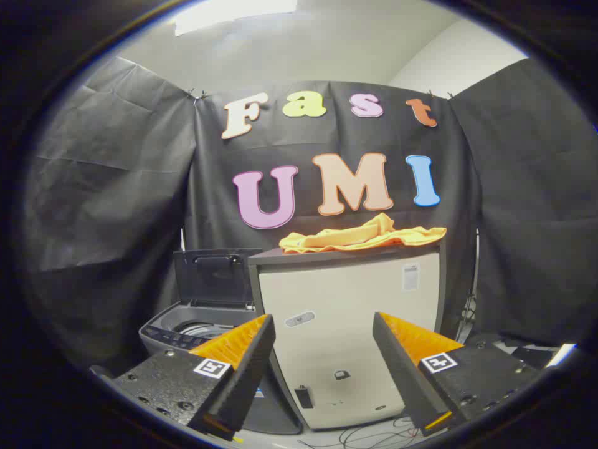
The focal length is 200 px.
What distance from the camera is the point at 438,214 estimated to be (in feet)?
2.732

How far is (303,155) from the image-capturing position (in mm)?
892

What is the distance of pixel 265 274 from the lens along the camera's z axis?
35.2 cm

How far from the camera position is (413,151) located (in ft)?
2.824

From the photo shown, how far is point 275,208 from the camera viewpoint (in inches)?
35.37

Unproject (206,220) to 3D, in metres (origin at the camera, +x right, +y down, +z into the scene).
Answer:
(-0.447, -0.026, 0.913)

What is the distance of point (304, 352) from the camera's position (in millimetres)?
342

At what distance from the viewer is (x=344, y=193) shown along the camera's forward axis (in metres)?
0.864

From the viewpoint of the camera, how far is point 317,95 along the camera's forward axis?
92.0 centimetres

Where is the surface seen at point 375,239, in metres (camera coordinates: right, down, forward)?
(0.138, 0.031, 0.350)

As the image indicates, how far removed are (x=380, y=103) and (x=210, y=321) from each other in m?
1.381

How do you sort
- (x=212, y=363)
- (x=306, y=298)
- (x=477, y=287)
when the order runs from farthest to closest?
(x=477, y=287), (x=306, y=298), (x=212, y=363)

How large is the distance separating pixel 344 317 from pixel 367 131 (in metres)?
0.952

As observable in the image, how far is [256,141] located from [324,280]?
856 millimetres

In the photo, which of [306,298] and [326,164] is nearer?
[306,298]

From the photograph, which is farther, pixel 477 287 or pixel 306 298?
pixel 477 287

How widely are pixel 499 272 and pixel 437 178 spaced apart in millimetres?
714

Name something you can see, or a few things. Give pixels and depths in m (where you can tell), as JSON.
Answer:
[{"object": "clothes", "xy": [362, 239], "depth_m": 0.374}, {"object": "cabinet", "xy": [352, 323], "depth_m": 0.336}, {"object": "washing machine", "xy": [196, 330]}]
